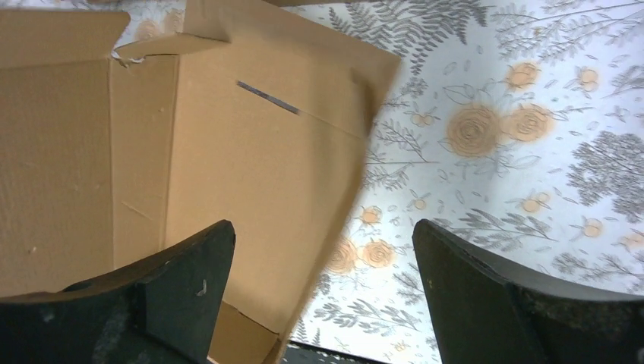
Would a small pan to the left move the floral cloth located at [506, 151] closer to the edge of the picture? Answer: yes
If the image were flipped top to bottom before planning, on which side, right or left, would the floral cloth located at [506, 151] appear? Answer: right
